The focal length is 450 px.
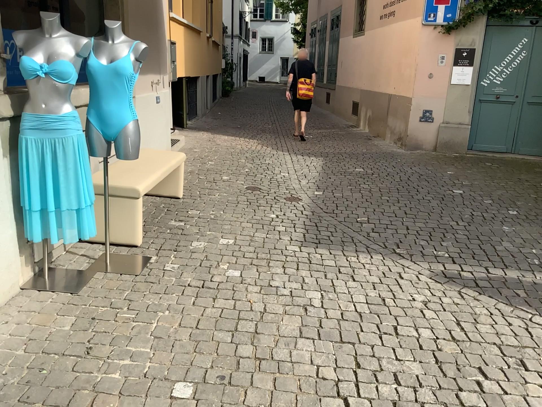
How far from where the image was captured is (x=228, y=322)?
253 cm

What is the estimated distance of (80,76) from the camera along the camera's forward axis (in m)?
2.70

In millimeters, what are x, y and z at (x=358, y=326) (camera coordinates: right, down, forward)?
(527, 708, 2605)

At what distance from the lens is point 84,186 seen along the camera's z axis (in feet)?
8.65

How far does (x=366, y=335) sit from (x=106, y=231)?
1870 millimetres

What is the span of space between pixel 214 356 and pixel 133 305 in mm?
661

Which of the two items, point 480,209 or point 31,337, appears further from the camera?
point 480,209

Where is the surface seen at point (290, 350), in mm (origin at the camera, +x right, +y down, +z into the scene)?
(121, 753, 2330)

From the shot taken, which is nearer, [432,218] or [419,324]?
[419,324]

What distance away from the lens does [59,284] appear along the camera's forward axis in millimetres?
2760

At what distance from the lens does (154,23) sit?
4512 mm

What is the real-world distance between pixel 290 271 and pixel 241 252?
0.47 meters

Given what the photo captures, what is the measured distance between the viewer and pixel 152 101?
4.89m

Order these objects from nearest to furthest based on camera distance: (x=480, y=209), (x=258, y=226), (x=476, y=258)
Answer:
(x=476, y=258) < (x=258, y=226) < (x=480, y=209)

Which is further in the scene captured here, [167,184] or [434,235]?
[167,184]

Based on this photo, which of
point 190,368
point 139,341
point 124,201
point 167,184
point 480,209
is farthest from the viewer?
point 480,209

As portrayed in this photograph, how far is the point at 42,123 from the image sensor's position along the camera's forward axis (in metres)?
2.49

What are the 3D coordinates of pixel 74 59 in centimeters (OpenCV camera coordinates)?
(-106, -80, 249)

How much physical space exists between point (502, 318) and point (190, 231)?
2397mm

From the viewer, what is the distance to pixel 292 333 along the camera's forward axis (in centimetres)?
248

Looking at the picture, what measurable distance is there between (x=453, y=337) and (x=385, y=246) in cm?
135

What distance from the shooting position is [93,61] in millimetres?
2658

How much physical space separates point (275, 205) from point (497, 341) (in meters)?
2.63
